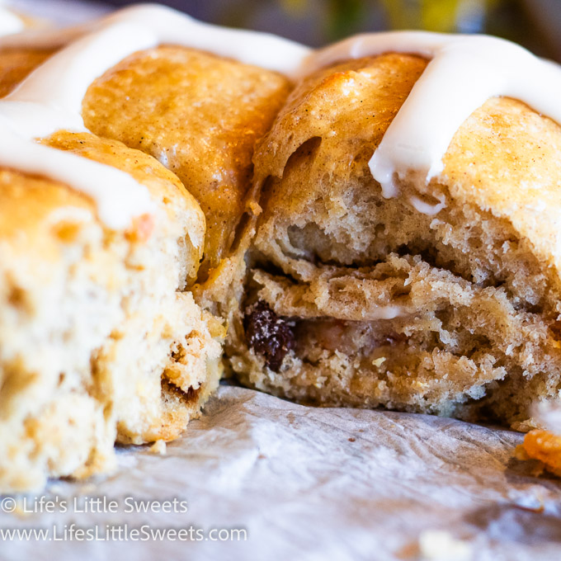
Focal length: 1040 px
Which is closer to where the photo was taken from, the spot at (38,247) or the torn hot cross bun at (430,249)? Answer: spot at (38,247)
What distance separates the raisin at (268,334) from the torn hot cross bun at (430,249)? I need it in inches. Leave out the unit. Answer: 1.3
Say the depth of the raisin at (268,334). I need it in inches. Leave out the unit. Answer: 7.6
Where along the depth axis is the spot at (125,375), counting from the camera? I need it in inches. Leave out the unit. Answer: 6.7
